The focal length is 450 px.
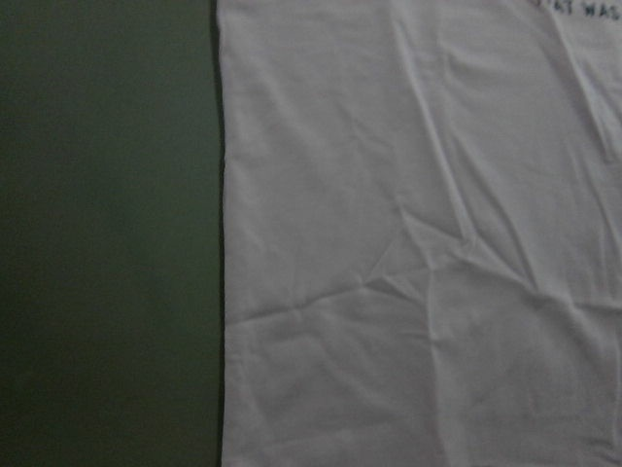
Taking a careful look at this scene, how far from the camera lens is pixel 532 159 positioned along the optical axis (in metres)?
0.257

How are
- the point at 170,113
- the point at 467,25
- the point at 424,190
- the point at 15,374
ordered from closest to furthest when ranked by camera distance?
the point at 15,374 < the point at 170,113 < the point at 424,190 < the point at 467,25

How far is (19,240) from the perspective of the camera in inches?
7.54

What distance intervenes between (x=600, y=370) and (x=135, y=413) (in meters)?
0.240

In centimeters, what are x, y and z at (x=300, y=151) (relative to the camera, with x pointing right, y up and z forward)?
(-0.5, 4.2, 22.5)

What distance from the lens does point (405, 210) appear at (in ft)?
0.766

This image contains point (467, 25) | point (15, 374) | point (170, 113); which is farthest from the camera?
point (467, 25)

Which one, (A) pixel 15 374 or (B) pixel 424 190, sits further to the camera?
(B) pixel 424 190

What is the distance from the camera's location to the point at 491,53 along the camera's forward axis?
26.1 centimetres

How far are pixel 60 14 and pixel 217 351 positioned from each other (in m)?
0.173

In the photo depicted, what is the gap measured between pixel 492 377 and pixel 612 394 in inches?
2.94

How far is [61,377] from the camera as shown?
0.188 m

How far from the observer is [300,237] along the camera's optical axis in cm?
22.0

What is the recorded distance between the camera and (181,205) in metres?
0.209

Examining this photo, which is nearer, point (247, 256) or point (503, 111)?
point (247, 256)

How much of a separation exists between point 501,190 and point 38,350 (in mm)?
238

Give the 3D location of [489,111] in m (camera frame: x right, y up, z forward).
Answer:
(0.100, 0.070, 0.254)

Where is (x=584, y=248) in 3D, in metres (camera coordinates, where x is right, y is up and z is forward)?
(0.156, -0.007, 0.257)

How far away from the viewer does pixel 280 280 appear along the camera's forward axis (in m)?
0.214

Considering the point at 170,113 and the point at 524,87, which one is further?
the point at 524,87

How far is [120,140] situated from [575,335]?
25.5cm

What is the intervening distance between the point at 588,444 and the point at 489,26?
23.7 cm

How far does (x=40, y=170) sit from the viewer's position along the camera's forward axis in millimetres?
197
